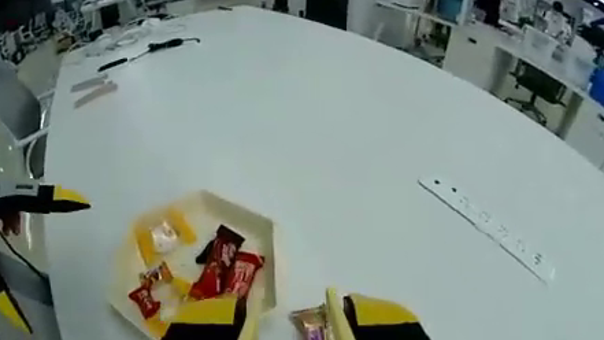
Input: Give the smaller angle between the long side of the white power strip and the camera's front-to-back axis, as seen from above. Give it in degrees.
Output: 46 degrees
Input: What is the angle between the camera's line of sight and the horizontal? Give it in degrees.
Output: 42 degrees
